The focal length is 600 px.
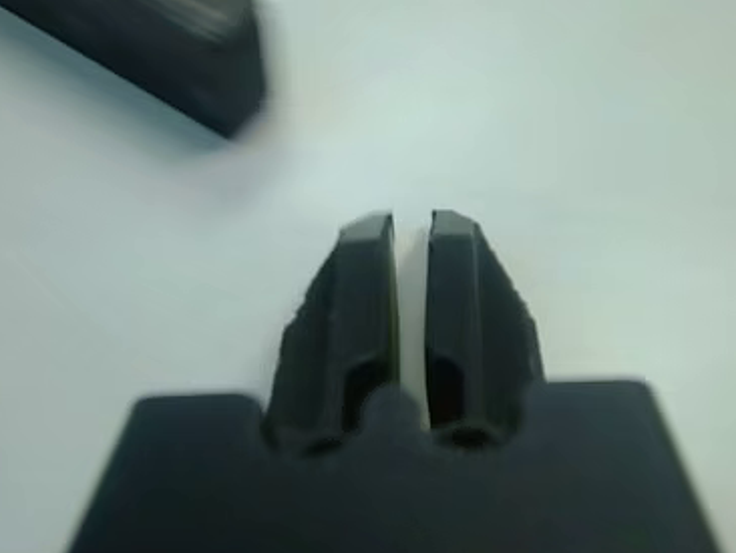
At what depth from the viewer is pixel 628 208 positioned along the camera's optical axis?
0.440ft

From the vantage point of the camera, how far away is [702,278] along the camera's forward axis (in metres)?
0.127

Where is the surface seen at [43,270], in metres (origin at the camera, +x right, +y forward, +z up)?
(-0.066, 0.126, 0.001)

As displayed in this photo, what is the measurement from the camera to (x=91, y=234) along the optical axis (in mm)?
130

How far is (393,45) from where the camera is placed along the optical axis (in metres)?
0.153

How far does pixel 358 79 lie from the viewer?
14.8cm

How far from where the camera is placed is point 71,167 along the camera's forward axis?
13.7 cm

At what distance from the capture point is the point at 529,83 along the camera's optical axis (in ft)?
0.486

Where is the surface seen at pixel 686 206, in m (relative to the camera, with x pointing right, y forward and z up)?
(0.075, 0.134, 0.016)

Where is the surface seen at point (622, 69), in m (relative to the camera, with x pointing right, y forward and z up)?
(0.067, 0.150, 0.054)

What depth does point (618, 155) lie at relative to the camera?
140 mm

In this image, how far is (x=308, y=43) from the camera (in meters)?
0.152
